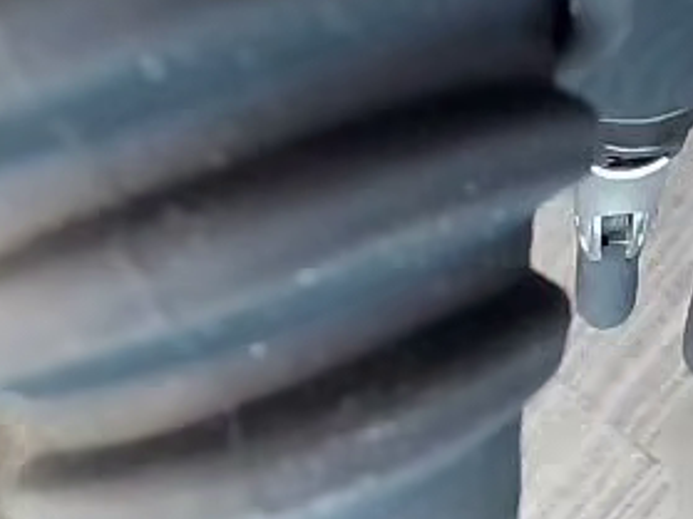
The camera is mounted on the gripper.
- Camera distance of pixel (242, 401)?
1. 7 cm 2. 5 cm
- 2
- Looking at this photo, what's the depth of pixel (309, 361)?
1. 10 cm 2. 5 cm
- 2
- Say the depth of pixel (299, 103).
1. 9 cm 2. 5 cm 3. 2 cm 4. 1 cm
- 2
- Nearer to camera: pixel (368, 356), or pixel (582, 460)?
1. pixel (368, 356) 2. pixel (582, 460)
- 1
- More than 9 cm between the camera and pixel (353, 482)?
1. Yes 2. No
- 2
- Estimate depth: pixel (1, 130).
1. 2 cm 2. 4 cm
- 2
